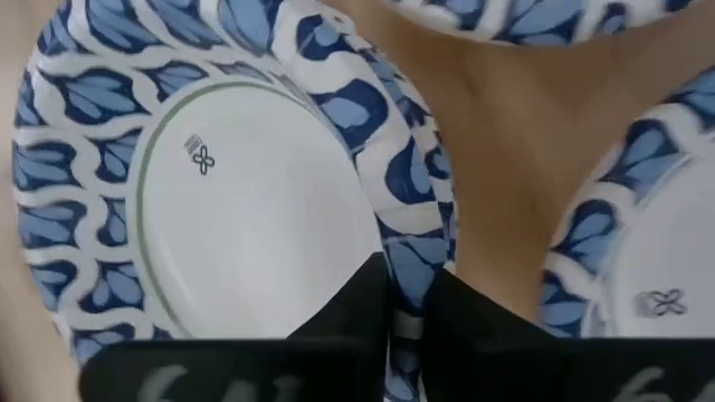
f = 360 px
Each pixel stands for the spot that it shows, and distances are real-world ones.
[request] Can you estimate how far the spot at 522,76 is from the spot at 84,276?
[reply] Around 21.1 centimeters, point to point.
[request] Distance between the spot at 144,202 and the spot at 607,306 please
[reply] Just about 21.1 centimeters.
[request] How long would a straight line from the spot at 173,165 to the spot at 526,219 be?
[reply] I'd say 15.9 centimeters.
